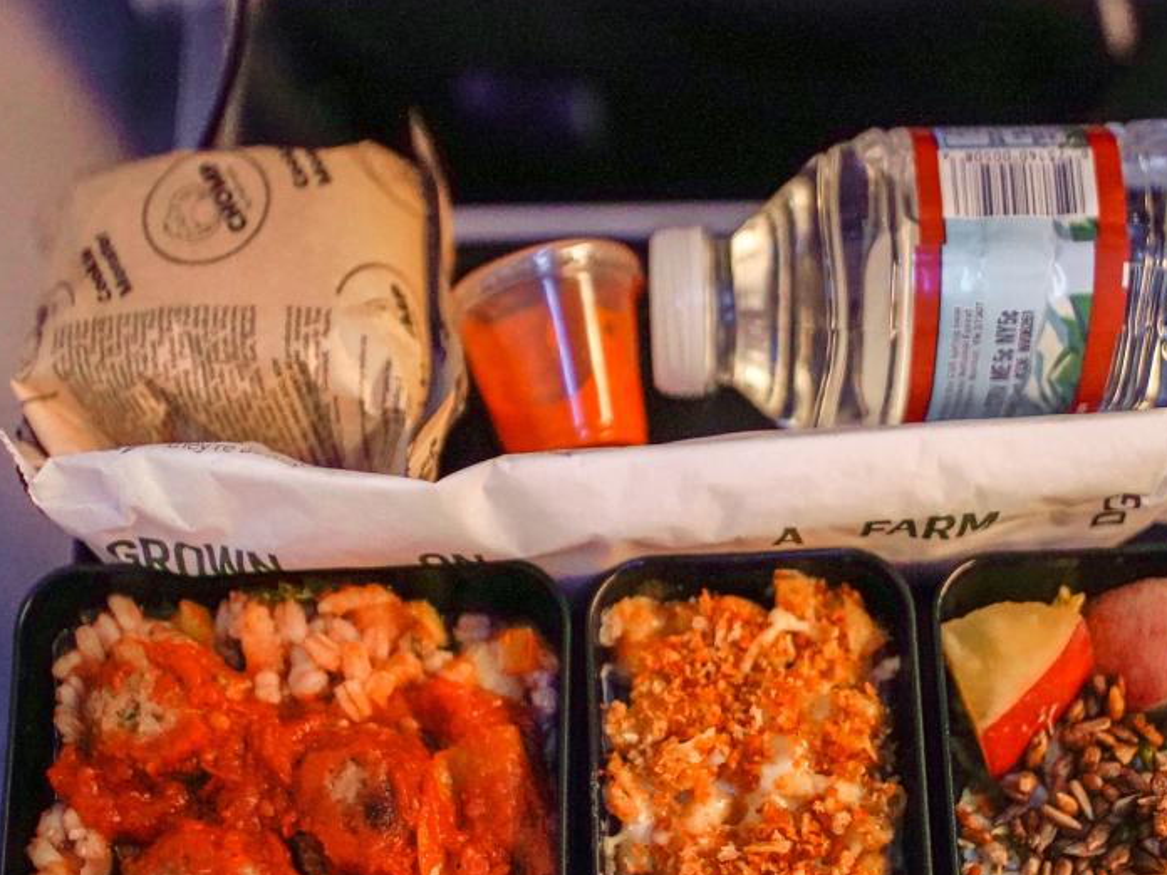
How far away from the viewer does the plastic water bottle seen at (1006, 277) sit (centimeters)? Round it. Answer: About 41 cm from the camera.
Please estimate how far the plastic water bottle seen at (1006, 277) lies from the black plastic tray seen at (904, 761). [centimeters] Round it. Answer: Around 9 cm, point to point.
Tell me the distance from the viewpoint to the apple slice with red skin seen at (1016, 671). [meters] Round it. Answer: 0.42 m from the camera.
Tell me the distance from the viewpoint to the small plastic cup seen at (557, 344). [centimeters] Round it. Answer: 44 cm.
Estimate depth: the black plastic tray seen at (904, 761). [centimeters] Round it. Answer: That's 42 cm.
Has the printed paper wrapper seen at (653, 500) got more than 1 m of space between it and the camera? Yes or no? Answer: no
